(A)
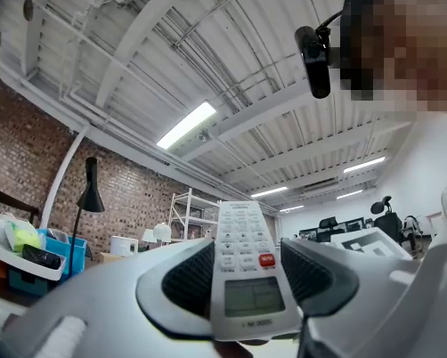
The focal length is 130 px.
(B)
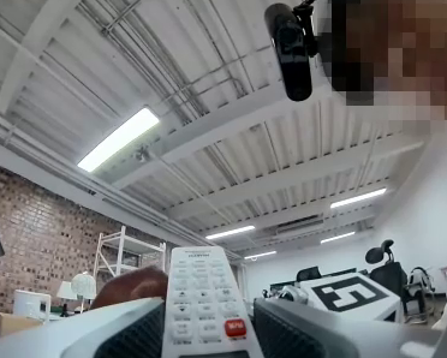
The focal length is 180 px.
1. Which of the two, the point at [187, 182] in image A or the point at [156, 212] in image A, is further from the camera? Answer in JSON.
{"result": "point at [187, 182] in image A"}
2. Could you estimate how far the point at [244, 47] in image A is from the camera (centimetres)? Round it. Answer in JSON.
{"result_cm": 123}
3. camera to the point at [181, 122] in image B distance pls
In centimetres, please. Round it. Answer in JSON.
{"result_cm": 225}
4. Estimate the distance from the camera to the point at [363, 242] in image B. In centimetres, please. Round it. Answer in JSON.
{"result_cm": 461}
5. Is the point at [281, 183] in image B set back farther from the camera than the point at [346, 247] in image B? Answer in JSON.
{"result": false}
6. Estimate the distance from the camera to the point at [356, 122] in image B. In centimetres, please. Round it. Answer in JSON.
{"result_cm": 253}
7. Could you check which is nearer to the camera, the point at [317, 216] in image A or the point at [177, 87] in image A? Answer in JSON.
{"result": "point at [177, 87] in image A"}
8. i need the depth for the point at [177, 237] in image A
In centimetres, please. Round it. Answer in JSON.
{"result_cm": 266}
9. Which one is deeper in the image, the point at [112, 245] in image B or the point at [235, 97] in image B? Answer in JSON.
{"result": "point at [112, 245] in image B"}
